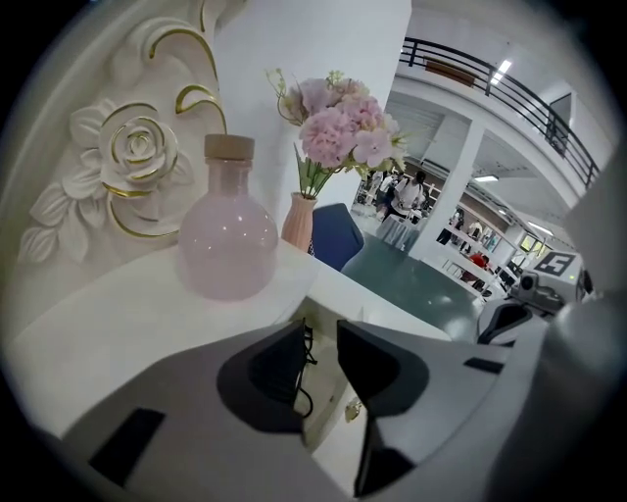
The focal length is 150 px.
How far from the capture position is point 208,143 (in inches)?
2.41

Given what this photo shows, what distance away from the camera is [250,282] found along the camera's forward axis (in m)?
0.106

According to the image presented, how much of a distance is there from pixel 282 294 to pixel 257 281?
24mm

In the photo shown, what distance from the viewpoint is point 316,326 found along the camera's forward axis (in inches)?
6.59

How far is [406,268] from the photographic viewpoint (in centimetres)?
202.0

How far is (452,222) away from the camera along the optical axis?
2.201 metres

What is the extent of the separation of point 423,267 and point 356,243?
2.215 metres

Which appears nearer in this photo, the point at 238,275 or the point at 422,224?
the point at 238,275

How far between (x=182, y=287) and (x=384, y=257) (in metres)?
2.328

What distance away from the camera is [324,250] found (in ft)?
1.604

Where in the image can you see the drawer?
(326,397)

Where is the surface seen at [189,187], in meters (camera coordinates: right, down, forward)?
(-0.112, -0.055, 0.101)

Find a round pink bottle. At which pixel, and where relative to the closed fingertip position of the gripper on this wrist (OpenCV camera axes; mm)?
(227, 240), offset (-65, -59, -24)

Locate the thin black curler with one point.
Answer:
(305,345)

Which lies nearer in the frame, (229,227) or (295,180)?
(229,227)

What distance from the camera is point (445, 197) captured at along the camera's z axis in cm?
171.4

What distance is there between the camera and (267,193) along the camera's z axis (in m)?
0.244

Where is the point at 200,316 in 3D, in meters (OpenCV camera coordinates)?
(-0.082, 0.047, 0.083)

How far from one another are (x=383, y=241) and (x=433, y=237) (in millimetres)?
873

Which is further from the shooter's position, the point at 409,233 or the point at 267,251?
the point at 409,233
